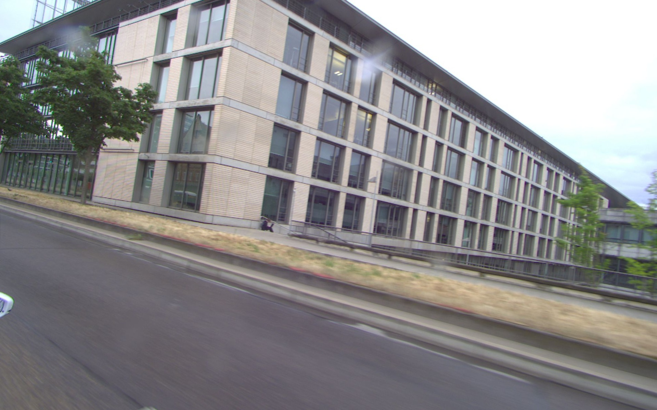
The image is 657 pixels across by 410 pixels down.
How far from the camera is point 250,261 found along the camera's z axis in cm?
687

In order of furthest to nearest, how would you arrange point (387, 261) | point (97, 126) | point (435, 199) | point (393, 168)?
1. point (435, 199)
2. point (393, 168)
3. point (97, 126)
4. point (387, 261)

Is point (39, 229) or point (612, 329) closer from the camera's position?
point (612, 329)

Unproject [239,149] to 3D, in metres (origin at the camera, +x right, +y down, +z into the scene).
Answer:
(-6.01, -4.09, 22.30)

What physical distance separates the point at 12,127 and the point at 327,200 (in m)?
26.0

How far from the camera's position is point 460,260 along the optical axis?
14.2 metres

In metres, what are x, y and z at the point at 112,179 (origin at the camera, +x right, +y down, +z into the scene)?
(-17.60, -2.73, 27.34)

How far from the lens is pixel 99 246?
28.7 ft

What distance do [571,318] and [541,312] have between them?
581mm

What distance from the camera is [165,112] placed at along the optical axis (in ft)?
80.4

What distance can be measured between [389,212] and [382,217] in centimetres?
89

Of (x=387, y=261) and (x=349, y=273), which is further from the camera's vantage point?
(x=387, y=261)

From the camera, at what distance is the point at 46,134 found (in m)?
30.2

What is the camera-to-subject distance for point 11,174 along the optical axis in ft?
130

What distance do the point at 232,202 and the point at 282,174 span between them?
4.16 meters

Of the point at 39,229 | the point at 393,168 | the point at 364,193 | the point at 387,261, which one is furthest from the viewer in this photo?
the point at 393,168

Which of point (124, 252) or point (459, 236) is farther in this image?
point (459, 236)

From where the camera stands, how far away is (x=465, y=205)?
39743mm

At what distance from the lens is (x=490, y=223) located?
43694mm

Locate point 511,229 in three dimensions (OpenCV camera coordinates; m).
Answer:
(25.41, 2.06, 47.43)

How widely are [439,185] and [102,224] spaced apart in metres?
32.4

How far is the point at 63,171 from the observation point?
3282cm

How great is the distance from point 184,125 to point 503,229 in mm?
41744
